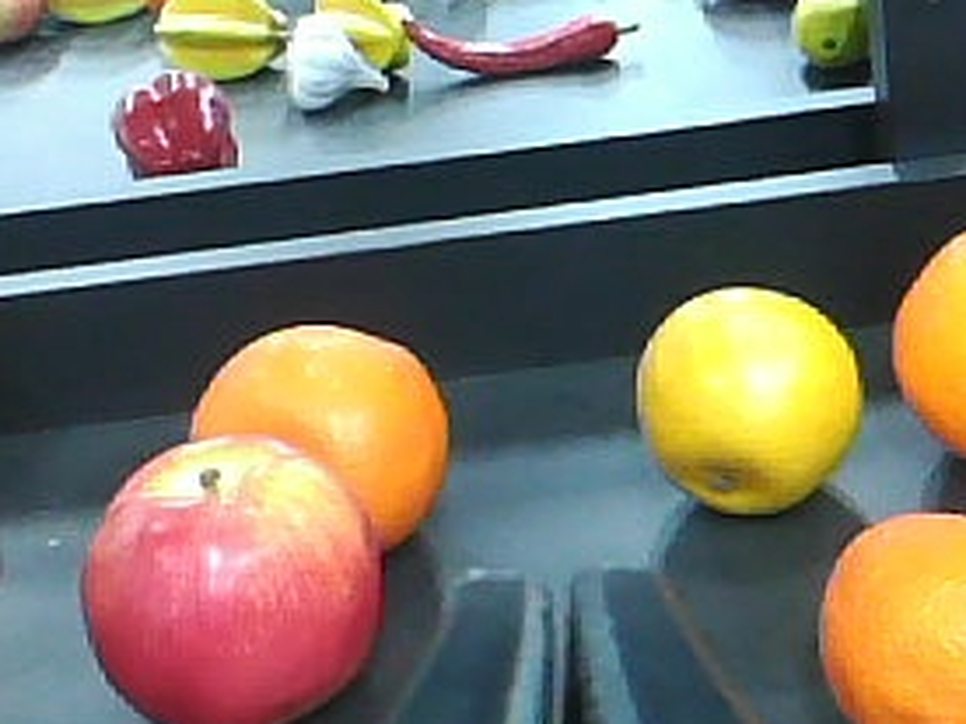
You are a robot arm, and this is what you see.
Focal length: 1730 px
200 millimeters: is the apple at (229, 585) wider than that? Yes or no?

no

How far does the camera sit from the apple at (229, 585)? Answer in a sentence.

The depth is 529 millimeters.

